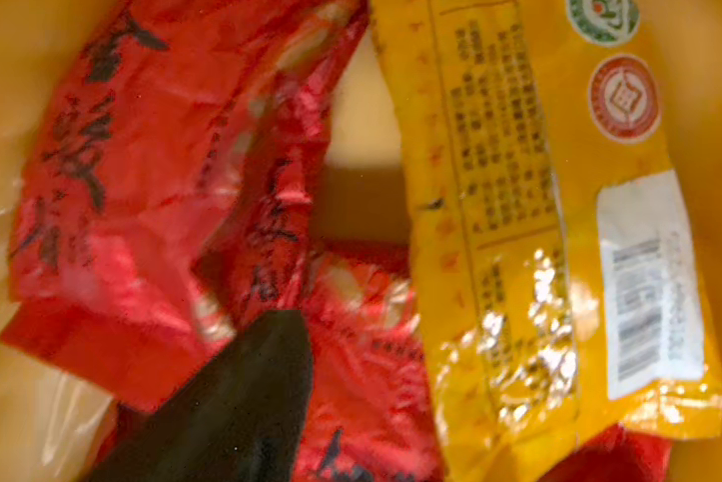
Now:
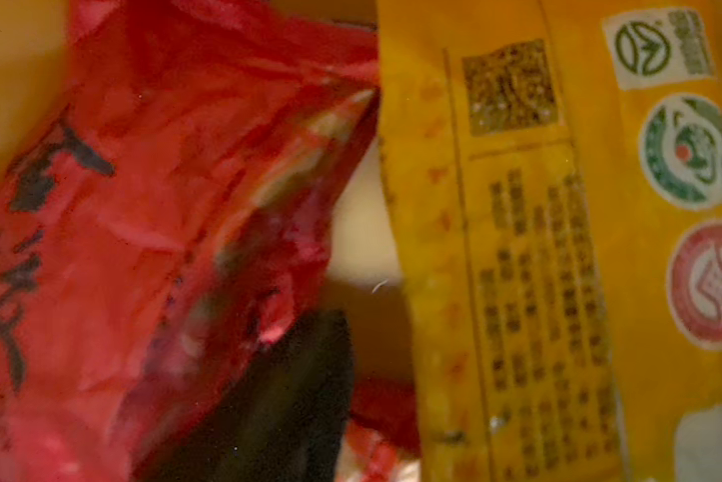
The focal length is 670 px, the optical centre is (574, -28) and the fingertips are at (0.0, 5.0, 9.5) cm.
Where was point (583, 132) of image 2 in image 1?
out of view
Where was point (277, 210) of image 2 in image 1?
[295, 73]
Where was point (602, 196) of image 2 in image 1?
[539, 37]
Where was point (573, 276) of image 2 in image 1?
[519, 91]
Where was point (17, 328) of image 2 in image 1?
[95, 168]
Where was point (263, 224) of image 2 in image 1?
[284, 83]
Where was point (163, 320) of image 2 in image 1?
[211, 151]
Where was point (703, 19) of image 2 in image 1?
out of view
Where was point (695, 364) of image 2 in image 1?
[610, 153]
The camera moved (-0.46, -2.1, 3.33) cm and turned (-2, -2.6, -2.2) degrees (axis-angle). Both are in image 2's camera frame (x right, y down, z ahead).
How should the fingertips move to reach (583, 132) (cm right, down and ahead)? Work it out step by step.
Same point in image 1: out of view, so can't triangulate
Depth by eye ~ 9.2 cm
Right of the camera = (x - centre x) * depth / focal length = (583 - 574) * 9.2 / 670 = 0.1 cm
Down from the camera = (y - centre y) * depth / focal length = (132 - (-28)) * 9.2 / 670 = 2.2 cm
Offset = (right, down, depth) - fingertips = (0.1, 2.2, 9.2) - (0.0, 5.0, 9.5) = (0.1, -2.8, -0.3) cm
Would the fingertips close on that exact spot? no
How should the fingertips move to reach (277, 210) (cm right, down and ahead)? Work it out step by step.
Same point in image 1: (295, 73)
Lens distortion: small
Without the rotation = (295, 73) rotated by (2, 2.6, 2.2) degrees = (328, 38)
Shift in y = 38 - 210 = -172 px
Pixels from centre = 38 - (-28) = 66 px
Depth = (focal length * move down - pixels from centre * move ahead) / shift = (670 * (-2.1) - 66 * 3.33) / (-172) = (-1407 - 219.78) / (-172) = -1626.78 / (-172) = 9.5 cm
Right of the camera ~ -4.2 cm
Down from the camera ~ 3.2 cm
Offset = (right, down, depth) - fingertips = (-4.2, 3.2, 9.5) - (0.0, 5.0, 9.5) = (-4.2, -1.8, 0.0) cm
Would the fingertips close on that exact spot? maybe
